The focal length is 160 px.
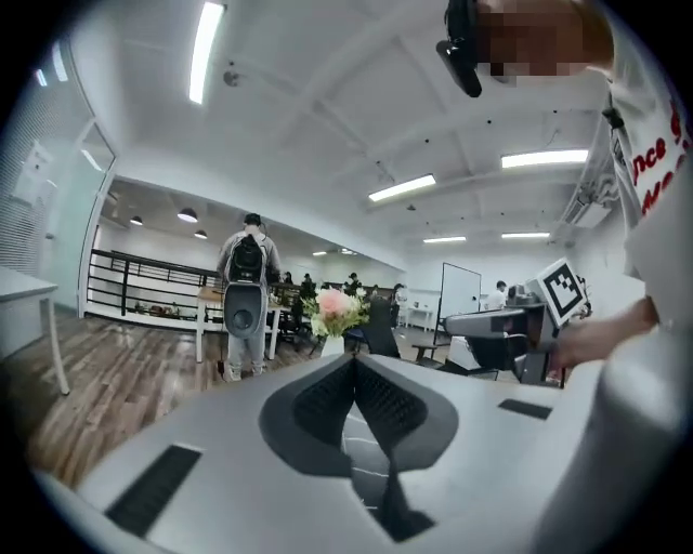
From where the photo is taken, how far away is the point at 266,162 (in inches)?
99.55

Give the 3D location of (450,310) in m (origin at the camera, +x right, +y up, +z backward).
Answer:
(1.675, -0.573, -2.414)

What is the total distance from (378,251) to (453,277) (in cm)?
268.0

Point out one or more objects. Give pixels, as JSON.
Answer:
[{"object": "backpack", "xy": [248, 291]}]

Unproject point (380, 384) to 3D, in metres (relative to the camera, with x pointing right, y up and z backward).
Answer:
(0.017, -0.059, -0.077)

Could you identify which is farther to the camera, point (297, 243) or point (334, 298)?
point (297, 243)

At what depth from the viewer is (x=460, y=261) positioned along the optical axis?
182.69 inches

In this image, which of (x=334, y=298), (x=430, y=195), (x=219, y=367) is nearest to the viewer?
(x=334, y=298)

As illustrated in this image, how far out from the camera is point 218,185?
80.85 inches

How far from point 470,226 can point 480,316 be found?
5492 millimetres

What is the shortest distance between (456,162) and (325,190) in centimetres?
278.1

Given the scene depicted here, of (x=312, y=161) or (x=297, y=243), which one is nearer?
(x=312, y=161)

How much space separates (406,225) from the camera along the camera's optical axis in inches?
194.83

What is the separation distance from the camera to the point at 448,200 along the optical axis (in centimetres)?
336.4

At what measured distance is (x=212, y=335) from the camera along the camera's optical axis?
2034 millimetres

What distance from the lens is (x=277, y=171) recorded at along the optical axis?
270.0cm

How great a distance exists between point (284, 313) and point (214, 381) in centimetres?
126.7

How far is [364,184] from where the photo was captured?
11.335 ft
